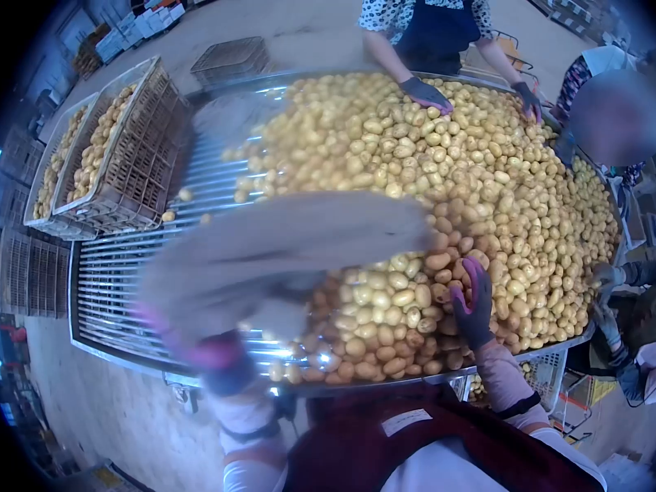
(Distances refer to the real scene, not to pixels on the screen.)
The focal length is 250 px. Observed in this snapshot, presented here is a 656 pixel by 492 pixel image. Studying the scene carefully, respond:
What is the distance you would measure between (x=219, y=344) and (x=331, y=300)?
37.3cm

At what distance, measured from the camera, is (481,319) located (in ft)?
1.251

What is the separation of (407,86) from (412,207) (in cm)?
49.9

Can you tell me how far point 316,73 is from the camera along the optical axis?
0.712 metres

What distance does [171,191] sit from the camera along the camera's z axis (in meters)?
0.703

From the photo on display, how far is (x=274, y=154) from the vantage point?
65.2 cm

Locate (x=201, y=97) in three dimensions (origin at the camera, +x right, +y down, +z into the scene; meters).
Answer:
(-0.474, -0.537, 0.713)

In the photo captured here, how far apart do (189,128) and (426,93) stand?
76.7 centimetres

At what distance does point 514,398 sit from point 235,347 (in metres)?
0.433

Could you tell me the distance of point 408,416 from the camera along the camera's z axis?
0.264m

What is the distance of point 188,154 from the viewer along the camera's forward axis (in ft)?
2.281

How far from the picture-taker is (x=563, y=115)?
0.574 meters

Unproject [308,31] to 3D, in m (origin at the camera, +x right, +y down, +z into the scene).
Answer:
(-0.242, -1.926, 1.655)

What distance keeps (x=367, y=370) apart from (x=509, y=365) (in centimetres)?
29.5

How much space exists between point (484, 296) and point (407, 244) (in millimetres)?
181

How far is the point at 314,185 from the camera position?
0.619m

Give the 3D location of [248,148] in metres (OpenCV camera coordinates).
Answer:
(-0.234, -0.281, 0.666)

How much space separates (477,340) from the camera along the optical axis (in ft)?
1.247
